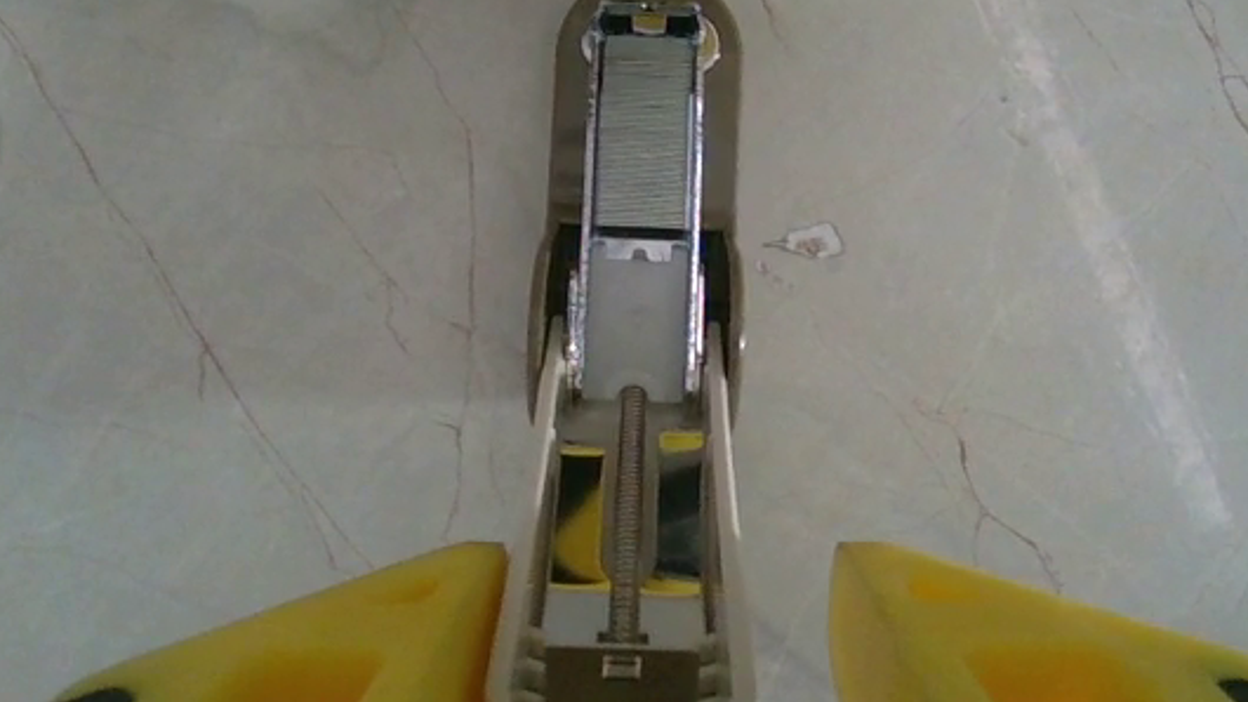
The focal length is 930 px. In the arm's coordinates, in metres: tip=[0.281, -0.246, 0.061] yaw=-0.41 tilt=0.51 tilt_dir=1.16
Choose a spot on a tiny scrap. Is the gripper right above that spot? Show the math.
Tiny scrap: at (813, 243)
Spot straight below the gripper: (672, 593)
Error right in the picture ≈ 0.022 m
Error up in the picture ≈ 0.037 m
Picture right, in the arm's axes = (cos(yaw), sin(yaw)) = (cos(-0.41), sin(-0.41)) = (0.917, -0.399)
Picture up, in the arm's axes = (-sin(yaw), cos(yaw)) = (0.399, 0.917)
Move = error right × picture right + error up × picture up = 0.022 × (0.917, -0.399) + 0.037 × (0.399, 0.917) = (0.035, 0.025) m
Target = tip + move = (0.281, -0.246) + (0.035, 0.025) = (0.316, -0.221) m
Length of the move = √(0.035² + 0.025²) = 0.043 m
Lined up (within 0.02 m)? 0.043 ≥ 0.02, so no
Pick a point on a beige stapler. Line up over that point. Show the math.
Beige stapler: at (636, 385)
Spot straight below the gripper: (672, 593)
Error right in the picture ≈ -0.004 m
Error up in the picture ≈ 0.018 m
Picture right, in the arm's axes = (cos(yaw), sin(yaw)) = (cos(-0.41), sin(-0.41)) = (0.917, -0.399)
Picture up, in the arm's axes = (-sin(yaw), cos(yaw)) = (0.399, 0.917)
Move = error right × picture right + error up × picture up = -0.004 × (0.917, -0.399) + 0.018 × (0.399, 0.917) = (0.004, 0.018) m
Target = tip + move = (0.281, -0.246) + (0.004, 0.018) = (0.285, -0.228) m
Length of the move = √(0.004² + 0.018²) = 0.018 m
Lined up to begin with (within 0.02 m)? 0.018 < 0.02, so yes
